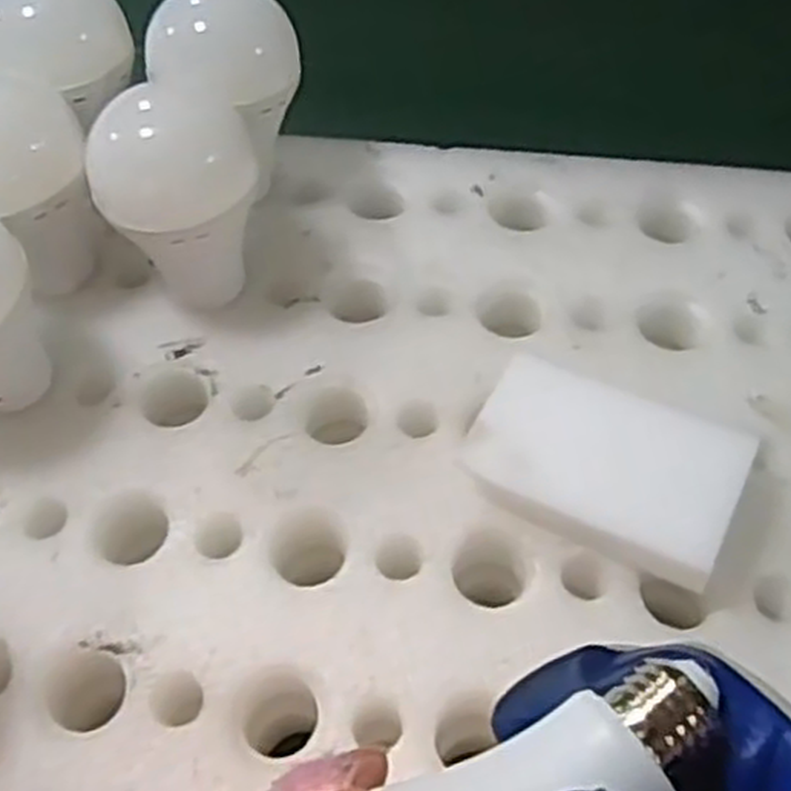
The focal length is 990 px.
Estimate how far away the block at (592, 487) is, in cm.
37.1
